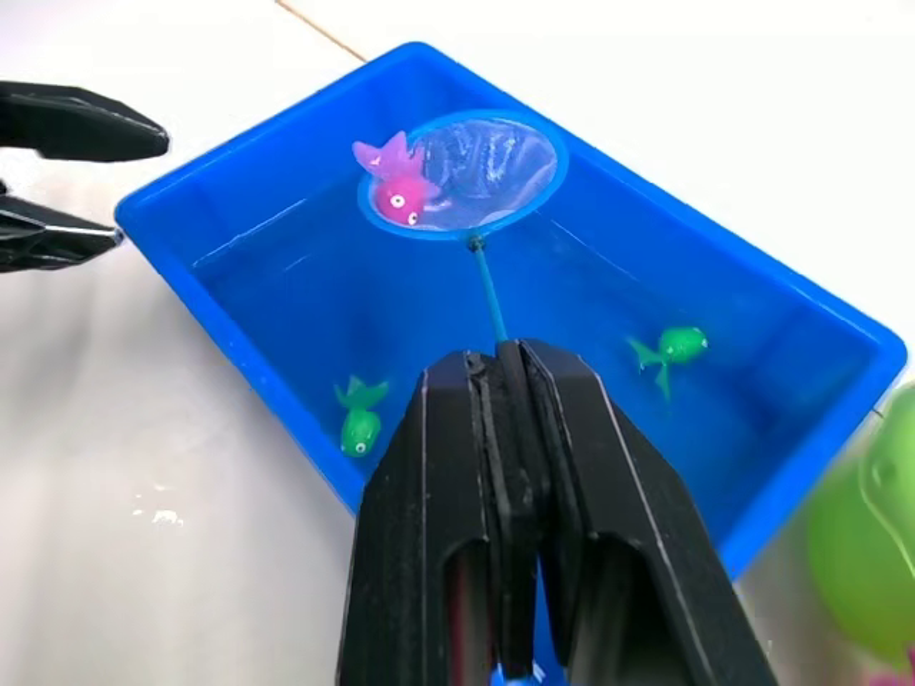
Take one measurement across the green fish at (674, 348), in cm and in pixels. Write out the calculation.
True size ≈ 2.5 cm
Edges: (656, 363), (699, 328)
Size in pixels = √((699 - 656)² + (363 - 328)²) = 55 px
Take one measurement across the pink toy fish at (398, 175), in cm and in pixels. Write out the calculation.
True size ≈ 3.2 cm
Edges: (386, 145), (417, 222)
Size in pixels = √((417 - 386)² + (222 - 145)²) = 83 px
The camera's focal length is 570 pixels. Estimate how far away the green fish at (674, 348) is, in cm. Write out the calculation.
Distance from the camera = focal length · true size / size in pixels = 570 · 2.5 / 55 = 25.9 cm
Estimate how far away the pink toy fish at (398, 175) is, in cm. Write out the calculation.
Distance from the camera = focal length · true size / size in pixels = 570 · 3.2 / 83 = 22.0 cm
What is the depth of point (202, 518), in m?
0.253
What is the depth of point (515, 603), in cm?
6.3
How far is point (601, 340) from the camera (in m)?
0.260
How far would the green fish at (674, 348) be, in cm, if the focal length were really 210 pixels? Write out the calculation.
Distance from the camera = focal length · true size / size in pixels = 210 · 2.5 / 55 = 9.5 cm
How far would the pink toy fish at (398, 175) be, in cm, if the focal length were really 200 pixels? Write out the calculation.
Distance from the camera = focal length · true size / size in pixels = 200 · 3.2 / 83 = 7.7 cm
